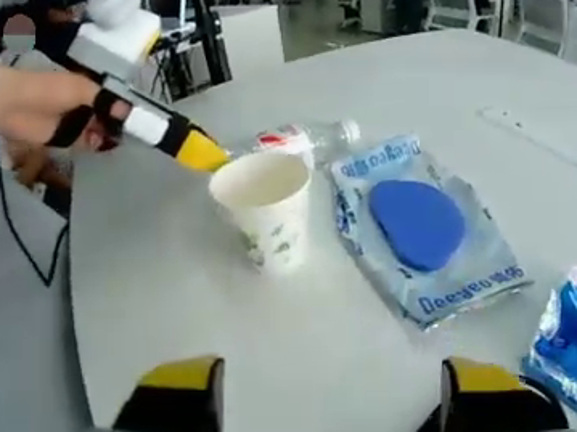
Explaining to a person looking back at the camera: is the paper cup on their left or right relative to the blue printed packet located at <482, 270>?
right
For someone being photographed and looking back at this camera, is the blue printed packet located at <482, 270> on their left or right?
left
